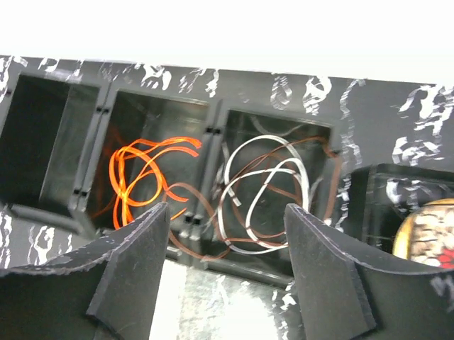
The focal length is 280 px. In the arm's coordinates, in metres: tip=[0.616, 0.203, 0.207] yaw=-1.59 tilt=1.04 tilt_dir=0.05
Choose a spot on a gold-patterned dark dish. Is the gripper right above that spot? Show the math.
Gold-patterned dark dish: pixel (424, 236)
Spot straight below the gripper: (247, 214)
Offset right in the image: about 0.174 m
Offset up in the image: about -0.024 m
Image right, in the arm's axes = (cos(yaw), sin(yaw)) = (cos(-1.59), sin(-1.59)) = (-0.019, -1.000)
Image up, in the arm's axes = (-sin(yaw), cos(yaw)) = (1.000, -0.019)
Move = offset right * image right + offset up * image up = 0.174 * (-0.019, -1.000) + (-0.024) * (1.000, -0.019) = (-0.027, -0.174) m
Goal = tip + move = (0.616, 0.203) + (-0.027, -0.174) = (0.589, 0.029) m
Length of the move = sqrt((-0.027)^2 + (-0.174)^2) = 0.176 m
Lined up (within 0.02 m)? 0.176 >= 0.02, so no
